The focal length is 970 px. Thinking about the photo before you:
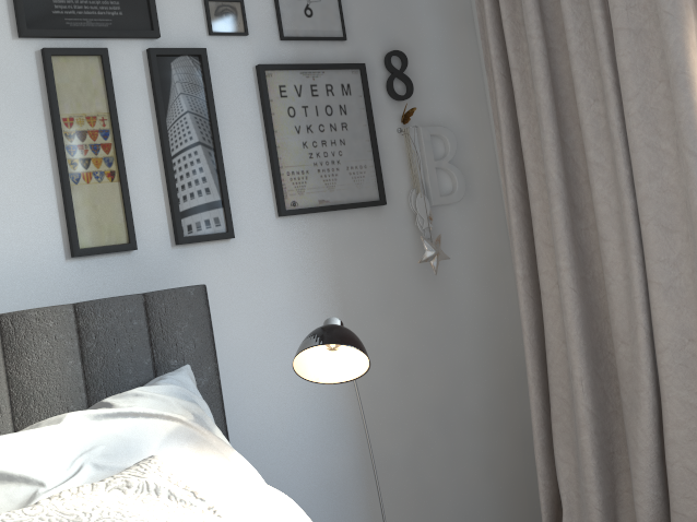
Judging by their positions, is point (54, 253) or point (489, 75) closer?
point (54, 253)

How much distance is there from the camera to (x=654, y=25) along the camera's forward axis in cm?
235

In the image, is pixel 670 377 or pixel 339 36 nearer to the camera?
pixel 670 377

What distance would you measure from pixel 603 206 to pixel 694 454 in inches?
24.8

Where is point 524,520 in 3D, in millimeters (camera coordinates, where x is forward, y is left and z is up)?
(3024, -537, -794)

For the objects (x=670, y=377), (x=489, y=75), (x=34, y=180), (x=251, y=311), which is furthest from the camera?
(x=489, y=75)

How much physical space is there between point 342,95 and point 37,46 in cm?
88

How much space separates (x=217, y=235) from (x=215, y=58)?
475 mm

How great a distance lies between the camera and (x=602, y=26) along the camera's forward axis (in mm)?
2432

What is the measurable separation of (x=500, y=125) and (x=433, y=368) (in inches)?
28.7

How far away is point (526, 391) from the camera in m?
3.08

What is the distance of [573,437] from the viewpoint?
2588 millimetres

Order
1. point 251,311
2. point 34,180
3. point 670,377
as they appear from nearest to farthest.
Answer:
point 34,180
point 670,377
point 251,311

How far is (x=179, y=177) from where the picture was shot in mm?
2429

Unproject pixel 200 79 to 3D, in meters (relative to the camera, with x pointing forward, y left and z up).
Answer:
(2.49, 0.38, 0.47)

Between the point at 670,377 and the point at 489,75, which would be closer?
the point at 670,377

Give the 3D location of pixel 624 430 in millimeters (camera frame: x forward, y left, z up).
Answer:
(2566, -707, -438)

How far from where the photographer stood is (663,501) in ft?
7.95

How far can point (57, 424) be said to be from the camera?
191 centimetres

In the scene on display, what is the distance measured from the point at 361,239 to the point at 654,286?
803 mm

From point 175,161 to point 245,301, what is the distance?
41 cm

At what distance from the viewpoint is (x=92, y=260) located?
7.48 ft

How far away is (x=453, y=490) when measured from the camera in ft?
9.41
